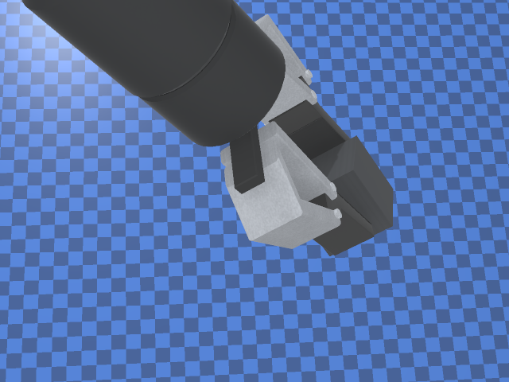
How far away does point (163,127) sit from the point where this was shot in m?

0.660 m

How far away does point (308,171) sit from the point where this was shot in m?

0.377 m

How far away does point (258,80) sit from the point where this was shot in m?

0.352 m

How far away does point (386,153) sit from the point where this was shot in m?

0.669 m

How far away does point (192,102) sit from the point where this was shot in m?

0.345 m

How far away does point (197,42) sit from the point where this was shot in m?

0.328 m

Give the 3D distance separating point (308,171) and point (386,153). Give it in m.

0.303 m

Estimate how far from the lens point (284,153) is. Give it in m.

0.370 m

